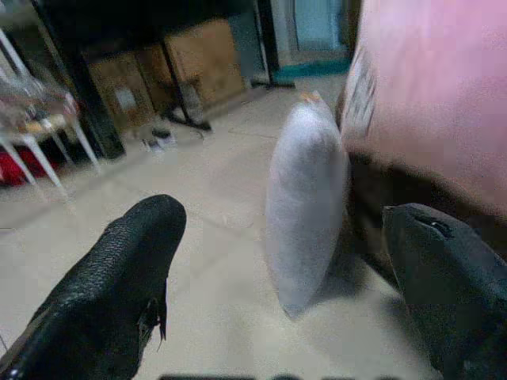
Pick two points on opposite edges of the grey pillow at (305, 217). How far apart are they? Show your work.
Actual size ~ 46.5 cm
Edges: (298, 316), (315, 91)
Size in the image = sqrt((315 - 298)**2 + (316 - 91)**2) = 226 px
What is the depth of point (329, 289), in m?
0.70
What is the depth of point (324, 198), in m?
0.54
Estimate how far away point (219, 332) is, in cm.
66.7
